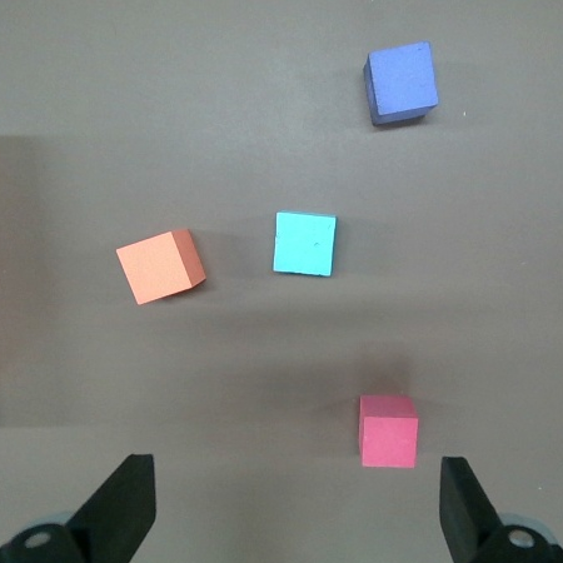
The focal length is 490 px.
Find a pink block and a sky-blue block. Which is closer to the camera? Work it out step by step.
Pink block: pixel (389, 417), depth ≈ 52.0 cm
Sky-blue block: pixel (399, 73), depth ≈ 45.6 cm
Comparison: 45.6 < 52.0
Closer: sky-blue block
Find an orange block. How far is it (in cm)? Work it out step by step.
Location: (160, 265)
Endpoints: (126, 277), (196, 254)
Size in pixels = √((196 - 126)² + (277 - 254)²) = 74 px
Physical size ≈ 7.5 cm
Depth = focal length × physical size / size in pixels = 490 × 7.5 / 74 = 49.7 cm
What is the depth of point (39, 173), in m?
0.525
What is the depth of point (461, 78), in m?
0.514
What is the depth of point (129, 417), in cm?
57.7
